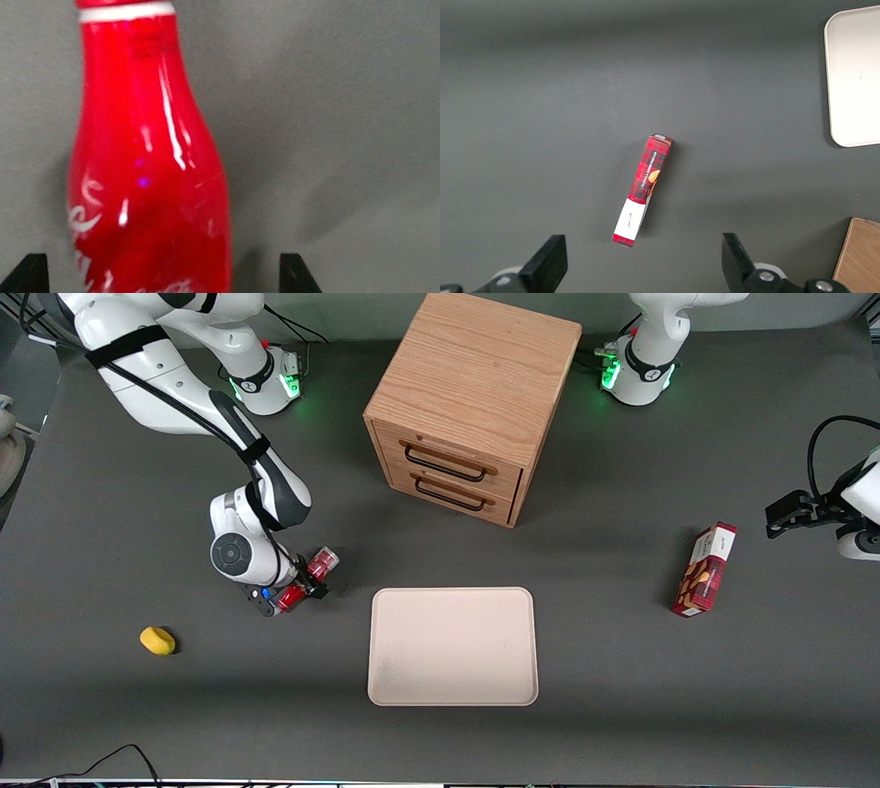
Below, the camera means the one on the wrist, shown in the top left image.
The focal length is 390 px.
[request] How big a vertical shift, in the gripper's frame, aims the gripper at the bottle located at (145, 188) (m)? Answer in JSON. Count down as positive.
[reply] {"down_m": -0.043}
